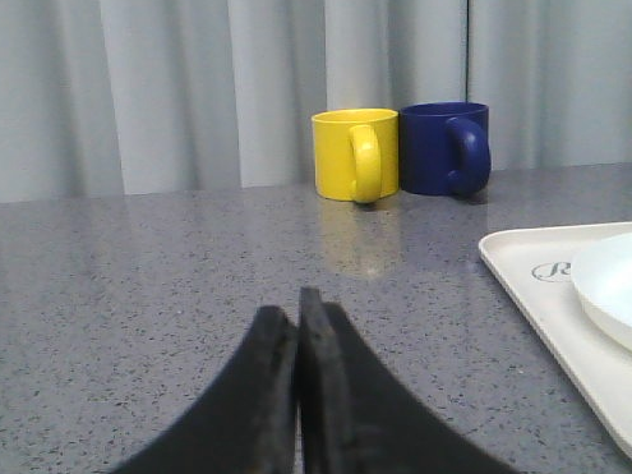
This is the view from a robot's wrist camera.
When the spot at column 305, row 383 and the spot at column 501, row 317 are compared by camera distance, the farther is the spot at column 501, row 317.
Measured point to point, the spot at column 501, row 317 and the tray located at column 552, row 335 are 46 mm apart.
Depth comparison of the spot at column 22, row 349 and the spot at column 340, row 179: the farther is the spot at column 340, row 179.
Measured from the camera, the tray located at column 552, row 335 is 330 mm away.
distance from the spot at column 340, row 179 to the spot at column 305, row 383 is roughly 519 mm
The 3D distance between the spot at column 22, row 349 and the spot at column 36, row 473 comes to 125 mm.
